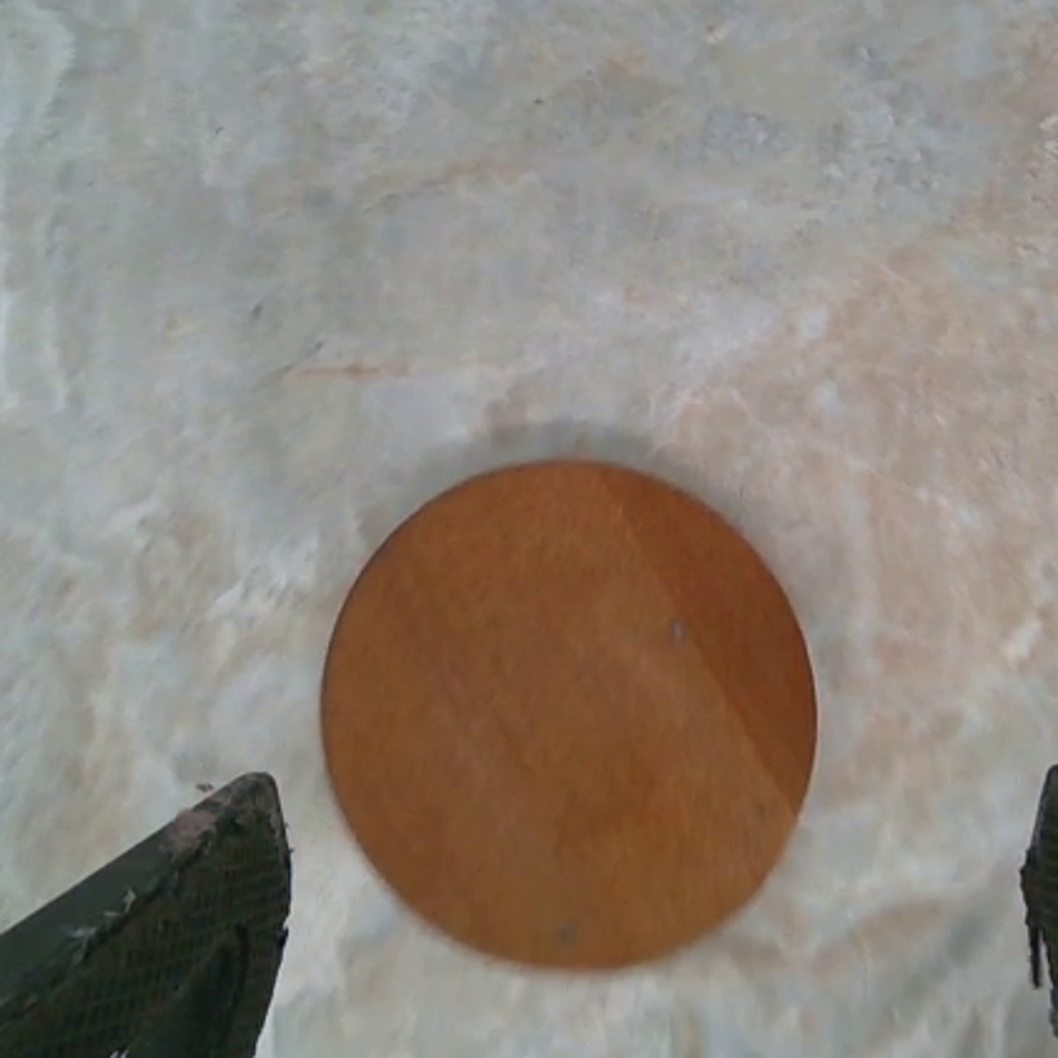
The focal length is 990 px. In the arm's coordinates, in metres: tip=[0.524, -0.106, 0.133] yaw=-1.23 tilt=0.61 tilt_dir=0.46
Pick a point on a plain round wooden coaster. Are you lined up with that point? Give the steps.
Plain round wooden coaster: at (567, 713)
Spot straight below the gripper: (703, 707)
Offset right in the picture ~ -0.029 m
Offset up in the picture ~ 0.000 m
Picture right, in the arm's axes = (cos(yaw), sin(yaw)) = (cos(-1.23), sin(-1.23)) = (0.334, -0.942)
Picture up, in the arm's axes = (-sin(yaw), cos(yaw)) = (0.942, 0.334)
Move = offset right * picture right + offset up * picture up = -0.029 * (0.334, -0.942) + 0.000 * (0.942, 0.334) = (-0.010, 0.027) m
New position = tip + move = (0.524, -0.106) + (-0.010, 0.027) = (0.514, -0.079) m
Distance to move = sqrt((-0.010)**2 + 0.027**2) = 0.029 m
Lined up (within 0.02 m)? 0.029 >= 0.02, so no
